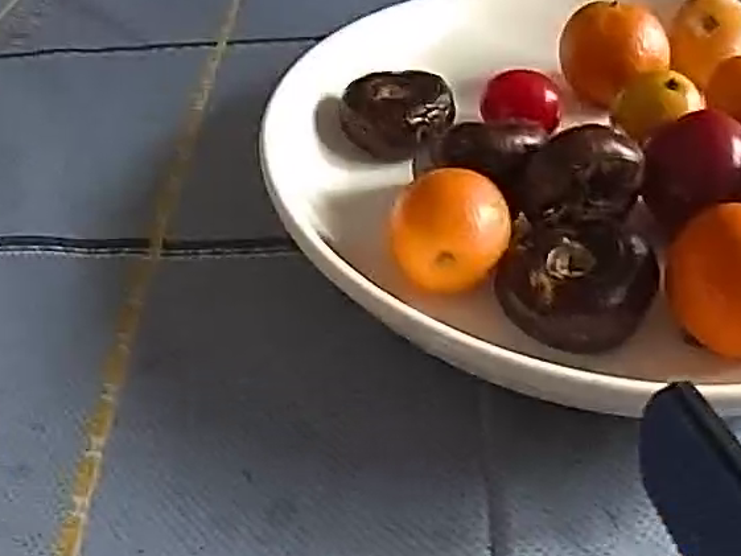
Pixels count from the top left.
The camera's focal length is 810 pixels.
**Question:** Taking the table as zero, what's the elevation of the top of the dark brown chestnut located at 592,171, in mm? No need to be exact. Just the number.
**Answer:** 50

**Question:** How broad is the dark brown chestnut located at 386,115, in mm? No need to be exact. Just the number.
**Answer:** 41

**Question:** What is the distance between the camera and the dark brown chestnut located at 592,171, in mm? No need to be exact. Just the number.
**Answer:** 224

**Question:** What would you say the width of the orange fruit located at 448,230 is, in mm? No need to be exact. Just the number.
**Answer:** 34

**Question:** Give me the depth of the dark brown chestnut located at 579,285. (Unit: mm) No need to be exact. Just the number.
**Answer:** 207

